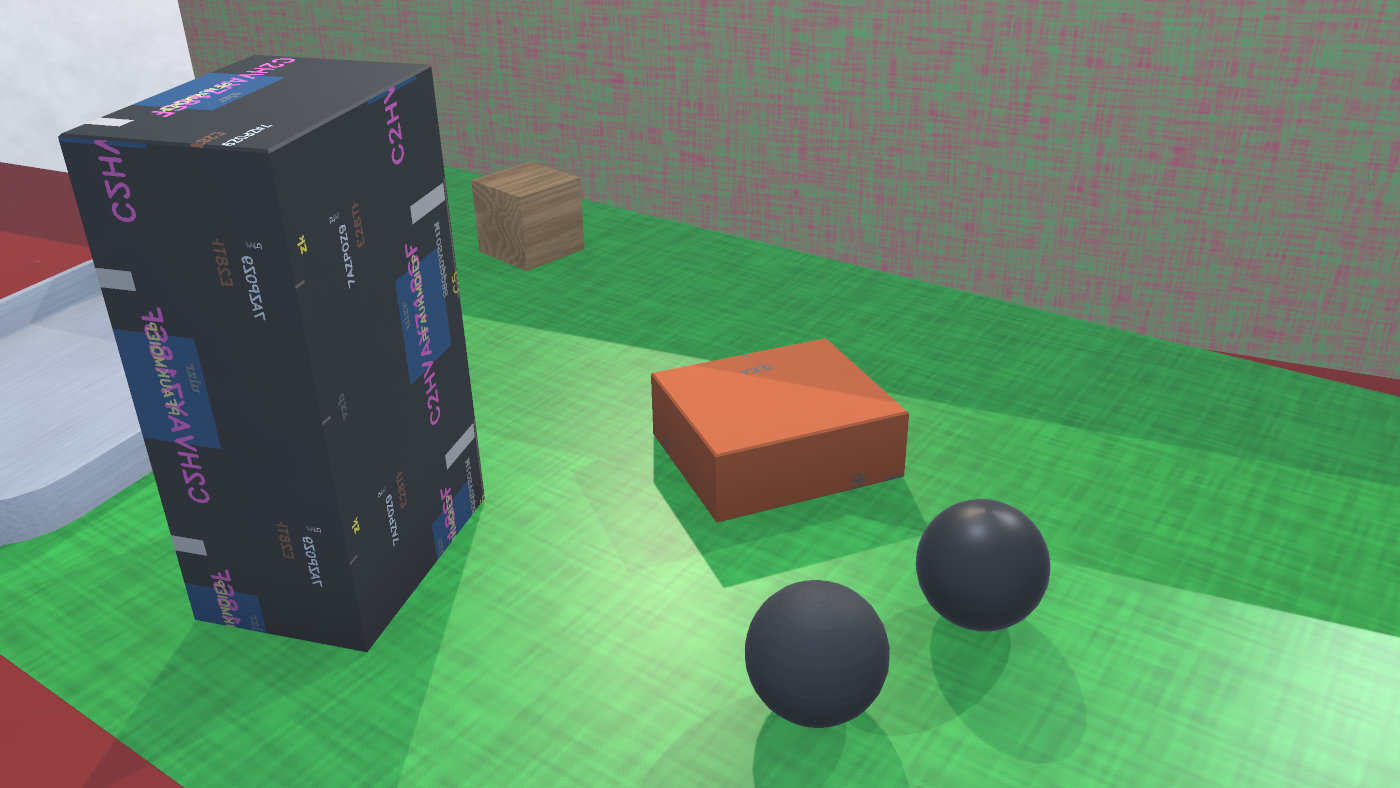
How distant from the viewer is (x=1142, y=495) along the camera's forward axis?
46.2cm

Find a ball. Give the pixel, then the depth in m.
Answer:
[983, 565], 0.370 m

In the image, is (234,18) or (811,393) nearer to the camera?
(811,393)

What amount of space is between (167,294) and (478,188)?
0.34 m

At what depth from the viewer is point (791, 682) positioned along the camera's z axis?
336 mm

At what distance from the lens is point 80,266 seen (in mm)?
627

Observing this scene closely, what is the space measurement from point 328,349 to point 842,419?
0.646ft

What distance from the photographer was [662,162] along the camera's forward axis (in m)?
1.01

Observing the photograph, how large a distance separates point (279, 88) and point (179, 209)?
0.06m

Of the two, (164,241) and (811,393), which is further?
(811,393)

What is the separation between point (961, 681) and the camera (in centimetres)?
37.4

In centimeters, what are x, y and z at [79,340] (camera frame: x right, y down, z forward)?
(-30.5, -2.6, 58.7)

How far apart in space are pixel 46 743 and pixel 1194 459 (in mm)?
422

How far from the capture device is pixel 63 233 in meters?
0.72

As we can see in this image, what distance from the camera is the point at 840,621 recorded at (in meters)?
0.34

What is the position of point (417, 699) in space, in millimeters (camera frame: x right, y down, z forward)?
(-88, 95, 370)

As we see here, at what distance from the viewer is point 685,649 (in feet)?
1.27

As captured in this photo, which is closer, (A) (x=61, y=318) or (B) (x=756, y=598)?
(B) (x=756, y=598)
